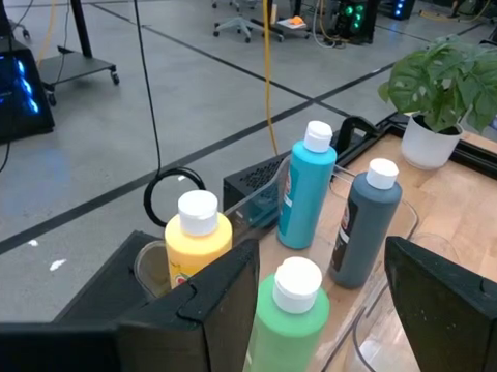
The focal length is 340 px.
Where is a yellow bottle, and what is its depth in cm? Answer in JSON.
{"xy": [199, 230], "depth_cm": 23.7}
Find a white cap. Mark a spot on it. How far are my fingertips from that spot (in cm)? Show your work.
Where the fingertips would meet: at (319, 247), depth ≈ 11.0 cm
White cap: at (298, 277), depth ≈ 19.8 cm
Forward = object depth − fingertip depth = 19.8 − 11.0 = 8.8 cm
Right of the fingertips ≈ -0.4 cm
Down from the fingertips ≈ 3.3 cm
Straight-line distance = √(forward² + right² + down²) = √(8.8² + (-0.4)² + 3.3²) = 9.4 cm
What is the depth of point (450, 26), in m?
4.80
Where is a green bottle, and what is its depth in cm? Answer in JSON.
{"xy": [293, 301], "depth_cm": 19.7}
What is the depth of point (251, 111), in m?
2.59
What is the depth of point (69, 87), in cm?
249.5
